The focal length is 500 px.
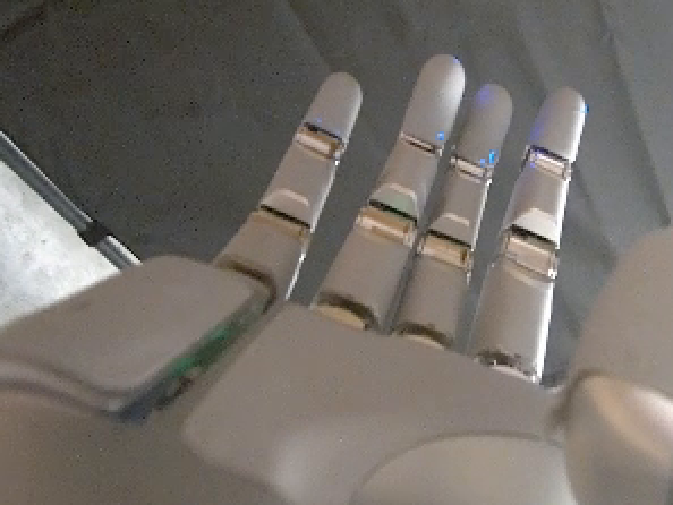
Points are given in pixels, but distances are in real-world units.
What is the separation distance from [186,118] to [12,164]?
229 millimetres

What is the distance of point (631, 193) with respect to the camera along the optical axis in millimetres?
579

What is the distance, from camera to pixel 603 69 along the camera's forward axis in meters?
0.51

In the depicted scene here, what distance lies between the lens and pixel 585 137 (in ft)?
1.81

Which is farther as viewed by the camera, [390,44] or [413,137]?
[390,44]

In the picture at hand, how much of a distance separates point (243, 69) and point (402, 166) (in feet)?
1.68

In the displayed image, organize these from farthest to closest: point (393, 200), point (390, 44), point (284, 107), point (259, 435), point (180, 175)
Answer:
1. point (180, 175)
2. point (284, 107)
3. point (390, 44)
4. point (393, 200)
5. point (259, 435)

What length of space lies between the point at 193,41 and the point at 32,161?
26.6cm

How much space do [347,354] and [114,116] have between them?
66.4cm

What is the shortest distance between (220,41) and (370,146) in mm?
190

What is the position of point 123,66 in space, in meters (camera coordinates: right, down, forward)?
(-0.224, -0.193, 0.625)

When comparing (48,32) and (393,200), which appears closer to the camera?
(393,200)

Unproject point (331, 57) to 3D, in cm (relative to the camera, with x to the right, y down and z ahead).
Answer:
(-0.1, -20.1, 56.8)

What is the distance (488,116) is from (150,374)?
106 millimetres

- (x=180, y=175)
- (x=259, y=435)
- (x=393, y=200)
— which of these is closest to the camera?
(x=259, y=435)

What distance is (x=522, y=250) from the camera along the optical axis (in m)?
0.12

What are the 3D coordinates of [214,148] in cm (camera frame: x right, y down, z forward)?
(-13.9, -11.9, 66.3)

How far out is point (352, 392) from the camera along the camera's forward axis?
0.210 feet

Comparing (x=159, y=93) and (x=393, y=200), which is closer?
(x=393, y=200)

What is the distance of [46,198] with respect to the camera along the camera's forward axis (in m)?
0.75

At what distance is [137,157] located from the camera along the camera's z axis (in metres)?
0.69

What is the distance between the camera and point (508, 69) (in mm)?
530

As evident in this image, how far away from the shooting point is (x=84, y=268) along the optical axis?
82.6cm
